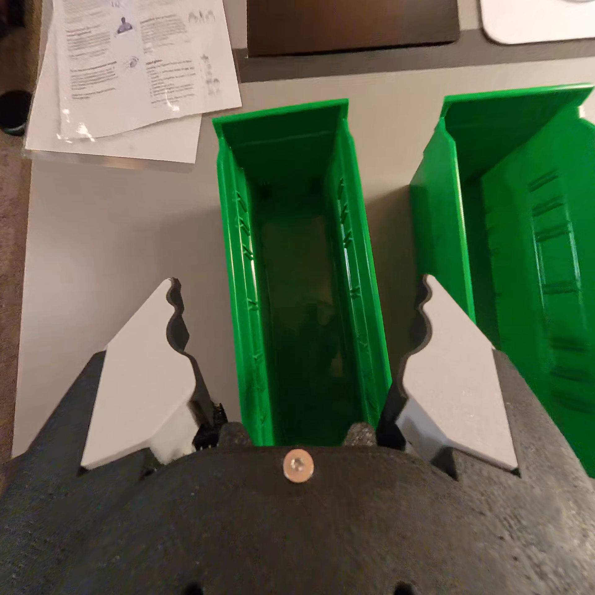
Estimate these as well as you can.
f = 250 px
Need depth of the spot at (20, 201) from the camera.
126.8 cm
Does the camera see the spot at (134, 233) at a greater distance than the spot at (353, 248)?
yes
Give me the direct distance from the spot at (211, 257) to the spot at (353, 248).
16.7 cm
Estimate the depth separation of the spot at (211, 257) relative to the spot at (253, 299).
7.0 cm
How far back from the lens is the spot at (530, 223)?
22.5 cm
How far is the spot at (318, 275) from me, looking through this camera?
27.8 cm
